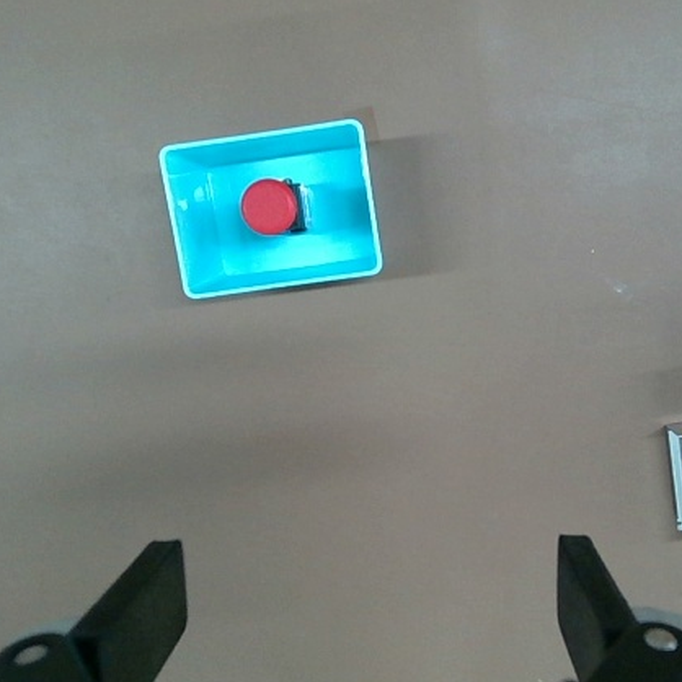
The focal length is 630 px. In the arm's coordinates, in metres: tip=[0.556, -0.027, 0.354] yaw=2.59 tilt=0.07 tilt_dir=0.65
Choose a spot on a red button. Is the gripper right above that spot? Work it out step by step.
Red button: pixel (270, 201)
Going straight down, the gripper lands at: (413, 322)
Error right in the picture ≈ -0.094 m
Error up in the picture ≈ 0.099 m
Picture right, in the arm's axes = (cos(yaw), sin(yaw)) = (cos(2.59), sin(2.59)) = (-0.852, 0.524)
Picture up, in the arm's axes = (-sin(yaw), cos(yaw)) = (-0.524, -0.852)
Move = error right × picture right + error up × picture up = -0.094 × (-0.852, 0.524) + 0.099 × (-0.524, -0.852) = (0.028, -0.134) m
Goal = tip + move = (0.556, -0.027) + (0.028, -0.134) = (0.584, -0.161) m
Distance to move = √(0.028² + (-0.134)²) = 0.137 m
Lined up (within 0.02 m)? 0.137 ≥ 0.02, so no
